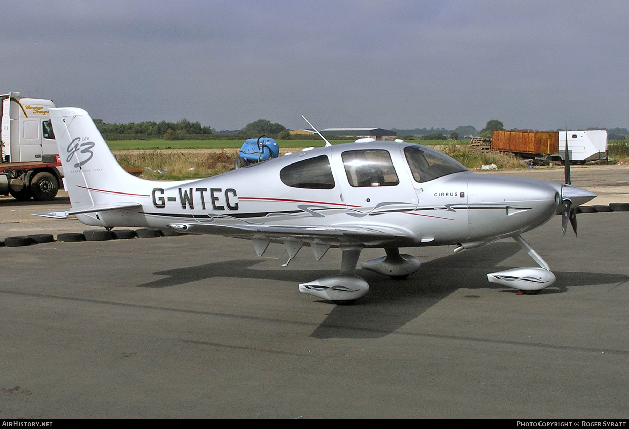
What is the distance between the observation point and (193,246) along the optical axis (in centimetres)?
1239

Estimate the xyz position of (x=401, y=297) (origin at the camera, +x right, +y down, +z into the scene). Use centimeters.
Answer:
(116, 111, 774)

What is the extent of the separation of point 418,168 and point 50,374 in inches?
194

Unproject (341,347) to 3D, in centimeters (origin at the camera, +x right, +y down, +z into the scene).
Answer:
(27, 132, 573)

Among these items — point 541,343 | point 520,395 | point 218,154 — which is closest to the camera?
point 520,395

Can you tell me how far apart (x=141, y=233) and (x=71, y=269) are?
384cm

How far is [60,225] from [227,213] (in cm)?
965

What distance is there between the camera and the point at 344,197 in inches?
307

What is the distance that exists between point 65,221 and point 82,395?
1365 centimetres

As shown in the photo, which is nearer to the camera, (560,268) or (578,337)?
(578,337)

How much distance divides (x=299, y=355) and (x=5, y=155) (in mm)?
20543

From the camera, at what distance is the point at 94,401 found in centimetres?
445

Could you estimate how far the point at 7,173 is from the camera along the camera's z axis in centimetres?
2180

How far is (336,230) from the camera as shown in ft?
23.4

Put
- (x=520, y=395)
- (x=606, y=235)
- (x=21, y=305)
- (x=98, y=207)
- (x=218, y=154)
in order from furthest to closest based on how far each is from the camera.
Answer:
(x=218, y=154) > (x=606, y=235) > (x=98, y=207) > (x=21, y=305) > (x=520, y=395)

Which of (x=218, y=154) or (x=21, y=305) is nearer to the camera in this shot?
(x=21, y=305)

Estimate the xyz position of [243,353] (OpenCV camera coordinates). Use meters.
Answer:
(-0.69, 1.34, 5.60)

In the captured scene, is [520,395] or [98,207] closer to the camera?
[520,395]

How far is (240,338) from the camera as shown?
240 inches

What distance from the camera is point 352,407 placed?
424cm

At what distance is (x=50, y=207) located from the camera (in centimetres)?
2036

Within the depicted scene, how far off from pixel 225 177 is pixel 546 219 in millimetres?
4435

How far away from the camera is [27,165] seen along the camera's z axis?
2206 centimetres
